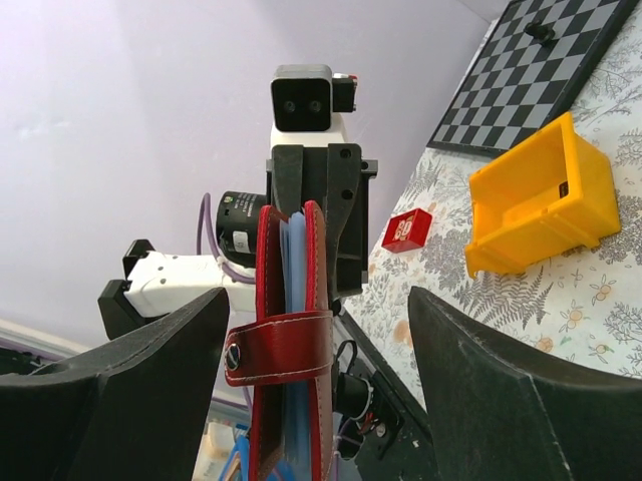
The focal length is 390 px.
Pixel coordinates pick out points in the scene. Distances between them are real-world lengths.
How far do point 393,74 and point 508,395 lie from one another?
2.922 ft

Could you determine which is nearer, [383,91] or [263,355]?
[263,355]

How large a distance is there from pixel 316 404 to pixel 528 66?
26.39 inches

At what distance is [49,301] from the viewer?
2.602 ft

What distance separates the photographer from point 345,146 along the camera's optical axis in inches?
10.28

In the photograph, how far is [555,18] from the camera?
1.979 feet

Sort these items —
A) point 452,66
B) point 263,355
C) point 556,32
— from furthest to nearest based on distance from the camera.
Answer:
point 452,66, point 556,32, point 263,355

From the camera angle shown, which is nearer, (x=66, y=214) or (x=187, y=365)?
(x=187, y=365)

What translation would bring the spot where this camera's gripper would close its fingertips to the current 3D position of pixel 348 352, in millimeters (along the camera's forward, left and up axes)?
(628, -55, -193)

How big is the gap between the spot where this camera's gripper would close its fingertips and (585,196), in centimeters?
32.5

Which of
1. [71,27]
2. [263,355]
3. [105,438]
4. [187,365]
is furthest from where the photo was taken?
[71,27]

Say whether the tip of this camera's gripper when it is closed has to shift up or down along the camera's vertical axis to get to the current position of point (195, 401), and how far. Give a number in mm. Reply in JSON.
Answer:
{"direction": "down", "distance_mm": 24}

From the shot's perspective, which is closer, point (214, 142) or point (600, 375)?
point (600, 375)

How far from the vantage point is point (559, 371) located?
71mm

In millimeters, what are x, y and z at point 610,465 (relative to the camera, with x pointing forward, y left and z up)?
(51, -38, -29)

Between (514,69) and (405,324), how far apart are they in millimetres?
457

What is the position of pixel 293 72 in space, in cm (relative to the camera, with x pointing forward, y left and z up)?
(26.4, 1.9, 11.6)

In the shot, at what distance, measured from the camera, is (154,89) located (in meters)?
0.761

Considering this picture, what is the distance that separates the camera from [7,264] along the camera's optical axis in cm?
76.3

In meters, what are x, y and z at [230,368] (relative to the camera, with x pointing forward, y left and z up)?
(0.136, 0.032, -0.043)

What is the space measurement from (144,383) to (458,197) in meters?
0.655

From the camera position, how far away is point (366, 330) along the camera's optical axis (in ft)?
2.479

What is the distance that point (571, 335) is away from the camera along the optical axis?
38.4 centimetres

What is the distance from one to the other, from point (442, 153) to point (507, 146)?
0.219 meters

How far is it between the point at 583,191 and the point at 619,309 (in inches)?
4.39

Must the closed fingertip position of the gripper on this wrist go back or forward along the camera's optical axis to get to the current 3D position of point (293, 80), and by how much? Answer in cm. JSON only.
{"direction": "forward", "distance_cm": 11.1}

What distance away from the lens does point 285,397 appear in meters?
0.140
